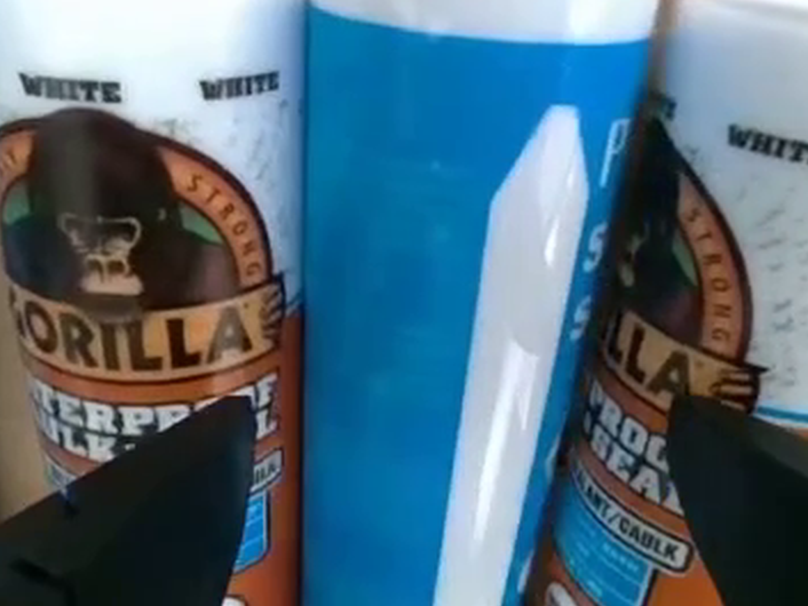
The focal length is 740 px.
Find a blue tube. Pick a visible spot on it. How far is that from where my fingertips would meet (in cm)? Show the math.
Where the fingertips would meet: at (476, 422), depth ~ 10.9 cm
Blue tube: at (463, 341), depth ~ 10.4 cm
Forward = object depth - fingertip depth = 10.4 - 10.9 = -0.5 cm
Right of the fingertips ~ -0.2 cm
Down from the fingertips ~ -1.2 cm
Total distance = sqrt(forward**2 + right**2 + down**2) = sqrt((-0.5)**2 + (-0.2)**2 + (-1.2)**2) = 1.3 cm
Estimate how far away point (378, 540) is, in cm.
12.6
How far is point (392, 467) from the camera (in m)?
0.117
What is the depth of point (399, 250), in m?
0.099
